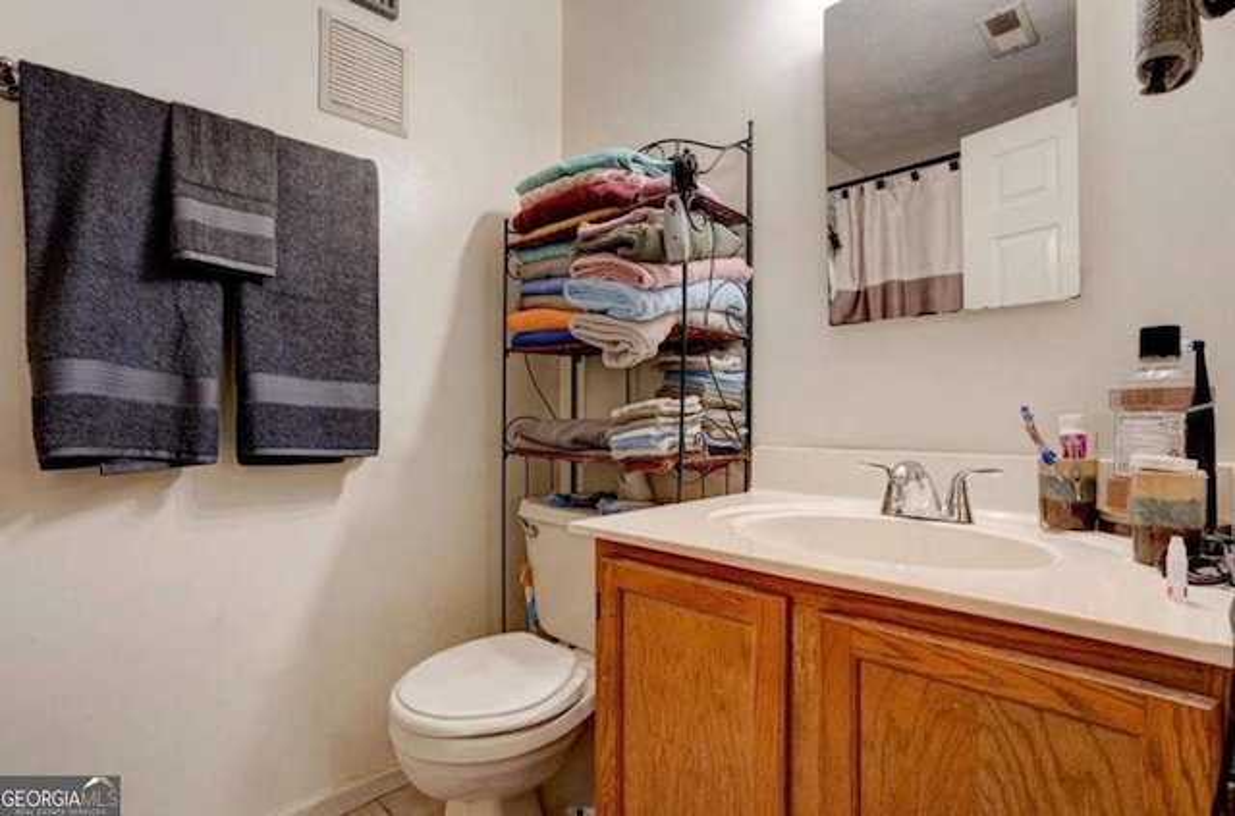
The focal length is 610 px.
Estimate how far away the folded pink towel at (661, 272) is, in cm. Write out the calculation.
Edge pixels: (570, 269), (751, 275)
True size ~ 37.7 cm
Size in the image = sqrt((751 - 570)**2 + (275 - 269)**2) = 181 px
Distance = focal length * true size / size in the image = 610 * 37.7 / 181 = 127.1 cm
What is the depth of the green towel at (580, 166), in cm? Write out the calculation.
Edge pixels: (518, 182), (671, 161)
True size ~ 34.9 cm
Size in the image = sqrt((671 - 518)**2 + (182 - 161)**2) = 154 px
Distance = focal length * true size / size in the image = 610 * 34.9 / 154 = 138.2 cm
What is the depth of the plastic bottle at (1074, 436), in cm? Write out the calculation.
Edge pixels: (1074, 413), (1074, 459)
True size ~ 7.0 cm
Size in the image = 459 - 413 = 46 px
Distance = focal length * true size / size in the image = 610 * 7.0 / 46 = 92.8 cm
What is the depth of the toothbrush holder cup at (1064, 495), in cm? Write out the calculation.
Edge pixels: (1067, 459), (1067, 530)
True size ~ 10.9 cm
Size in the image = 530 - 459 = 71 px
Distance = focal length * true size / size in the image = 610 * 10.9 / 71 = 93.6 cm
